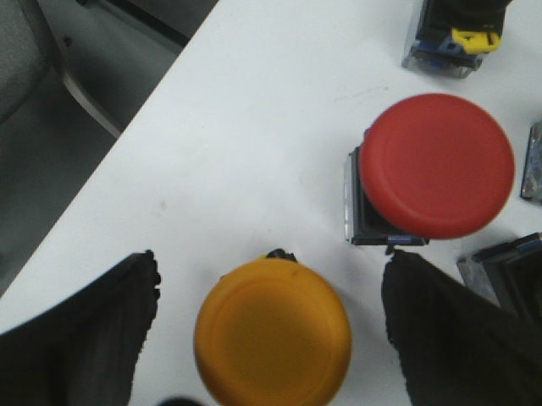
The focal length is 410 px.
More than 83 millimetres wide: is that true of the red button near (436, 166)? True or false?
false
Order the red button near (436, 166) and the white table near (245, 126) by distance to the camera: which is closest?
In the depth comparison of the red button near (436, 166) and the white table near (245, 126), the closer one is the red button.
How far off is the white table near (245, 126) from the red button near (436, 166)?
The 3D distance between the red button near (436, 166) and the white table near (245, 126) comes to 0.102 metres.
